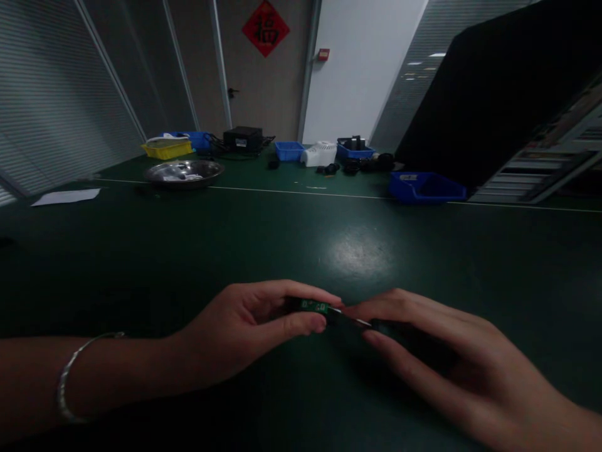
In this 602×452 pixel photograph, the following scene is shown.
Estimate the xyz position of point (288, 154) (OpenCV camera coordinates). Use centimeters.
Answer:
(-4.7, -34.3, 69.0)

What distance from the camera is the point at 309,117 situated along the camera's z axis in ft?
8.603

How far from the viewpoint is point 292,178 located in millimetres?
577

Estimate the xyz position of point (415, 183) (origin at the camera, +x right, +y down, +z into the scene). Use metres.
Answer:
(0.293, -0.148, 0.544)

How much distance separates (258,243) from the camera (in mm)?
543

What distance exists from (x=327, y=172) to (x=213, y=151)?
46.9 cm

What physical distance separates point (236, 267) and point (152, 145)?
65.2cm

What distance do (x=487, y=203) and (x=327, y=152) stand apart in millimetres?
452

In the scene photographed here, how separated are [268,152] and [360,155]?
1.159ft

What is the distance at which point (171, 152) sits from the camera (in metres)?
0.643

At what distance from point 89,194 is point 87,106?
77.43 inches

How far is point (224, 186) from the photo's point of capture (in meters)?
0.486

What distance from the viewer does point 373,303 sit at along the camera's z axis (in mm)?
154

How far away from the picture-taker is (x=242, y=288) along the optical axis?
0.504 ft

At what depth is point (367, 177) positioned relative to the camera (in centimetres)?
63.5

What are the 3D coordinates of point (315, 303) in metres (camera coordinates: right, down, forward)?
(0.011, 0.085, 0.168)

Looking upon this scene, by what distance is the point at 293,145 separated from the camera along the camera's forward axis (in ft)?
2.565

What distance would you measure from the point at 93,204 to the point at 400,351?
728 mm
